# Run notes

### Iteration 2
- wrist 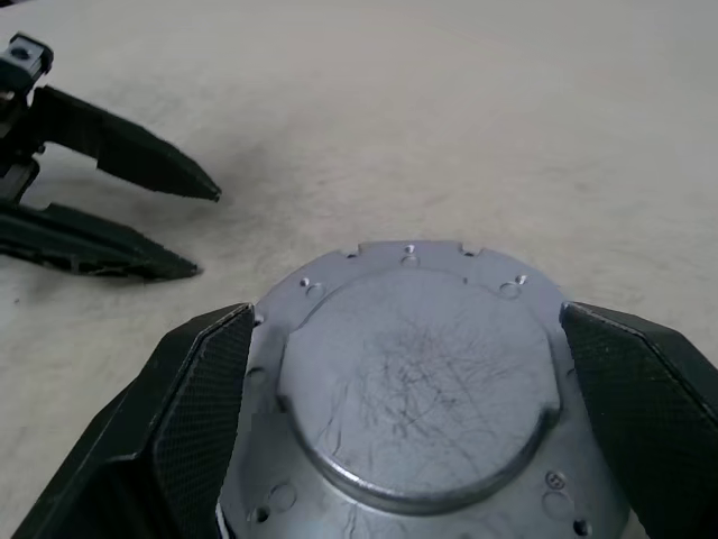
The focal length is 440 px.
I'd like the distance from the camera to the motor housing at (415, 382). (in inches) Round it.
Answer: About 4 in

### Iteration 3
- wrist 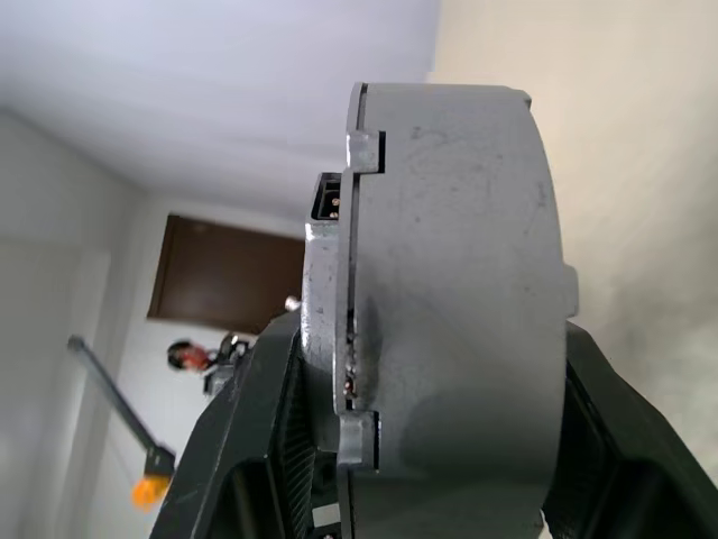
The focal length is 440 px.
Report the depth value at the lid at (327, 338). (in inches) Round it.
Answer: About 3 in
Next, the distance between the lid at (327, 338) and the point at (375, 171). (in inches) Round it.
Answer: About 1 in
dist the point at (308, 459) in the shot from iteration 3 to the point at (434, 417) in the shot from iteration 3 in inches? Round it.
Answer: About 1 in
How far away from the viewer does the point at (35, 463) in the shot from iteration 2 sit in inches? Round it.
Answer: About 4 in
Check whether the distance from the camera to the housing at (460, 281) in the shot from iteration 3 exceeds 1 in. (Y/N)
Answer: Y
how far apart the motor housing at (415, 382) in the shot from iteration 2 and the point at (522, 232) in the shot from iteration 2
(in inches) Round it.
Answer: About 3 in
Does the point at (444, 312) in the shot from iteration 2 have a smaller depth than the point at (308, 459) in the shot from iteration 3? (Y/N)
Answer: N
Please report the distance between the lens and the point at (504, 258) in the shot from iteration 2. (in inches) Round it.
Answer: About 5 in
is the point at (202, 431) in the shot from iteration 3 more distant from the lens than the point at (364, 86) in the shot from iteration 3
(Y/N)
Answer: N
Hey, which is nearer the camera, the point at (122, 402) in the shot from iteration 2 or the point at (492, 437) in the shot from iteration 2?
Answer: The point at (122, 402) in the shot from iteration 2
